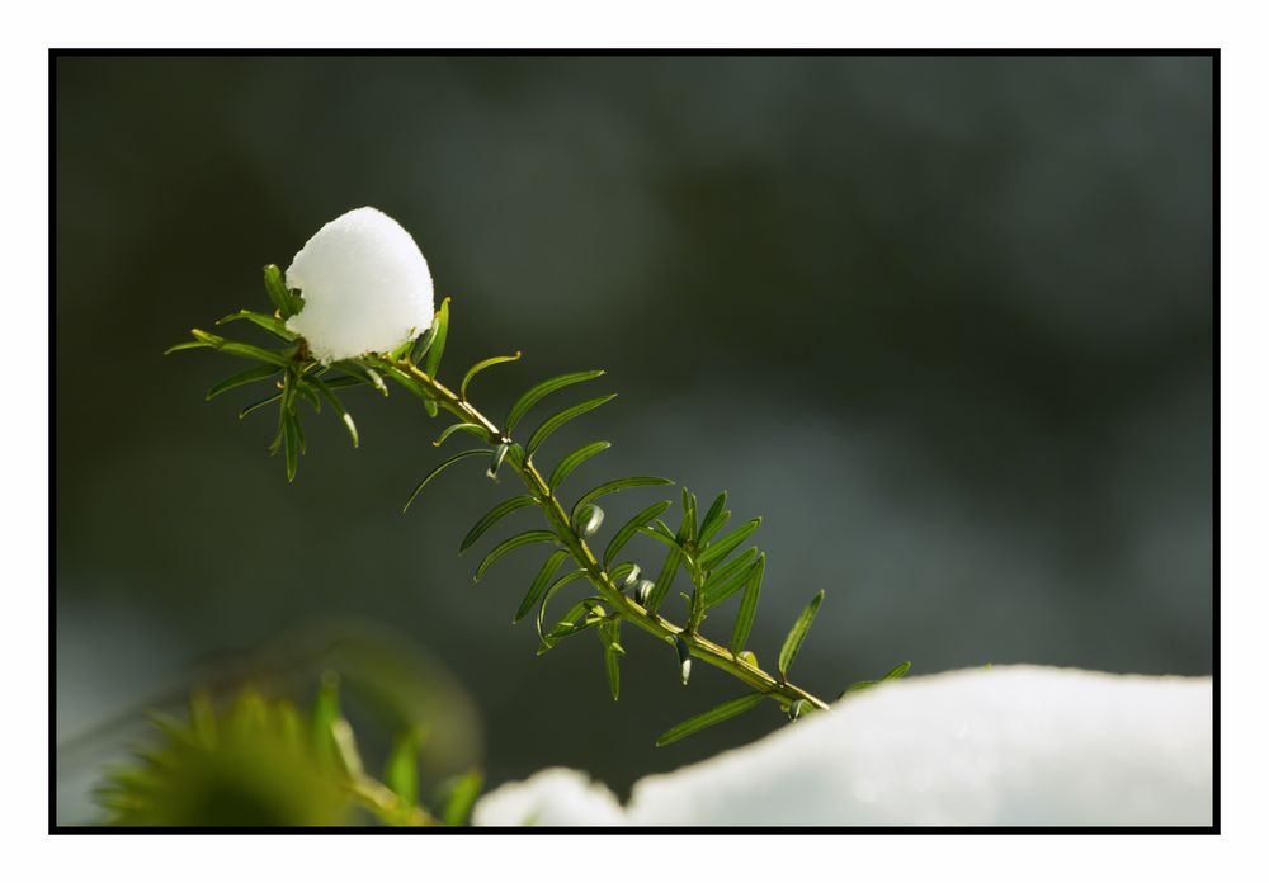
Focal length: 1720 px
Q1. distance camera the branch stem at (x=595, y=569)
a. 34.2 cm
b. 17.1 cm
A1. a

Q2. Say the depth of the point at (x=782, y=755).
a. 16.0 cm
b. 7.9 cm
c. 32.4 cm
d. 3.9 cm
A2. c

Q3. How far apart, point to point, are the branch stem at (x=595, y=569) and the point at (x=180, y=737)?
a. 9.6 cm
b. 15.2 cm
c. 6.1 cm
d. 23.9 cm
A3. a

